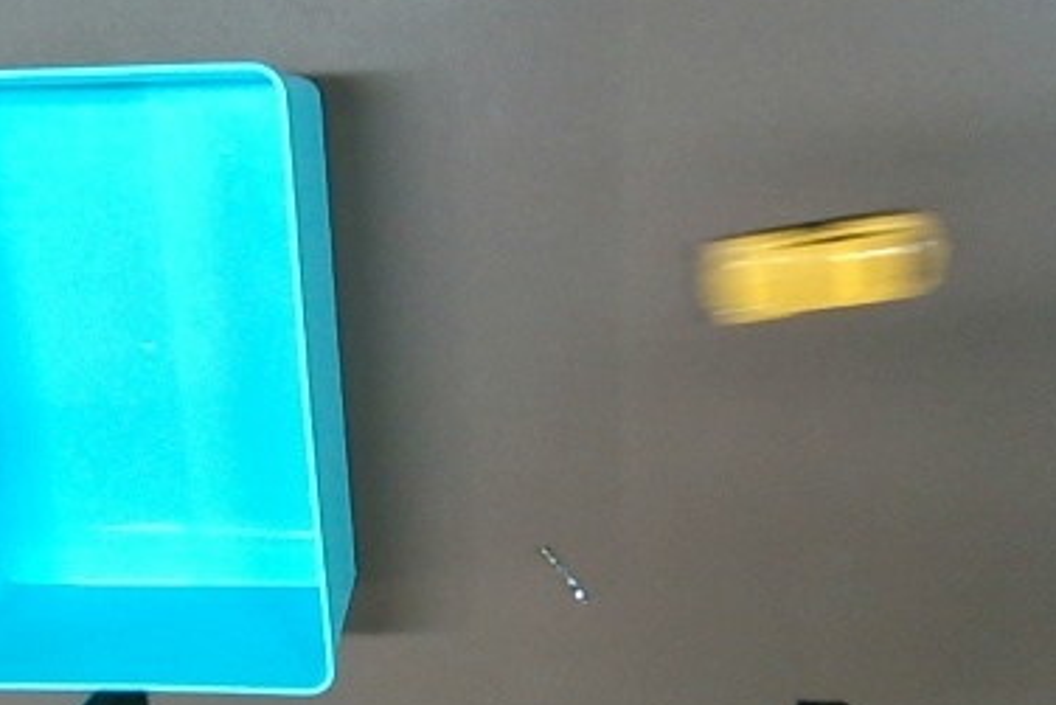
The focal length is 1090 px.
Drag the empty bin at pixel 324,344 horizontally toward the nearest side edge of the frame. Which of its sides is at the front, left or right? left
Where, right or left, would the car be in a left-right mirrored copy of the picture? left
